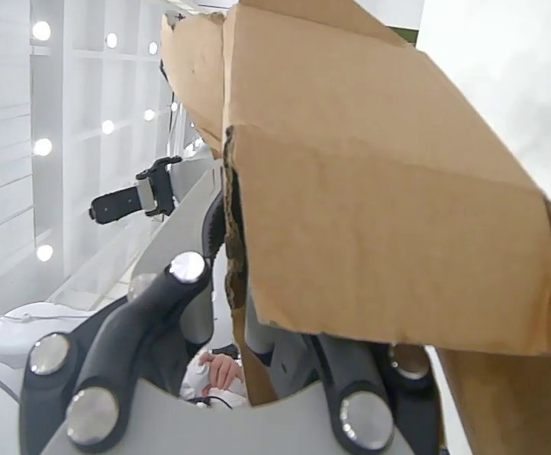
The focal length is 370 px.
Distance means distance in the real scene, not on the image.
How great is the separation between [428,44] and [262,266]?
590 mm

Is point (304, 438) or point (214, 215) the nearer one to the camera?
point (304, 438)

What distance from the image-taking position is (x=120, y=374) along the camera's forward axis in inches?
2.55

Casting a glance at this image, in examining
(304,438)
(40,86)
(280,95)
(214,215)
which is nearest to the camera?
(304,438)

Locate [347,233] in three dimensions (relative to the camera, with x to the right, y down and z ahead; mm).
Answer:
(13, 1, 73)

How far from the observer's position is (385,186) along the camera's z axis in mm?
77

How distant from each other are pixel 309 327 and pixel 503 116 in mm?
361

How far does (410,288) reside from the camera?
7.6 centimetres

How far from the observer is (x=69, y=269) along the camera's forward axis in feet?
17.38

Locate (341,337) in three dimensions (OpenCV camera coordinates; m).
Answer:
(0.012, 0.021, 0.075)

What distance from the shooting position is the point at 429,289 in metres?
0.08

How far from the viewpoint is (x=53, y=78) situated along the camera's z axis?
14.061ft

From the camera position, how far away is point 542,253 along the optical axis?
8.1cm

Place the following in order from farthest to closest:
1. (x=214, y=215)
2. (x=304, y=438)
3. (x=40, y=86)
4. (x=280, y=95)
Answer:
1. (x=40, y=86)
2. (x=214, y=215)
3. (x=280, y=95)
4. (x=304, y=438)

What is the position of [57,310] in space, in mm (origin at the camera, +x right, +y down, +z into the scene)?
(-326, 125, 532)

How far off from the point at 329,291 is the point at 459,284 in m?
0.03

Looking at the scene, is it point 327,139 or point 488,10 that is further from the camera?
point 488,10

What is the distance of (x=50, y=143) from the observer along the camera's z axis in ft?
14.99

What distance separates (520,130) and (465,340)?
0.31 metres

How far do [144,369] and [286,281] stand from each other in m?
0.03

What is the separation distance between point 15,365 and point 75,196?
5423 mm

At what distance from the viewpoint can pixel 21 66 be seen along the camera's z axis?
12.591 feet

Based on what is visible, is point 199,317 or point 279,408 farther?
point 199,317
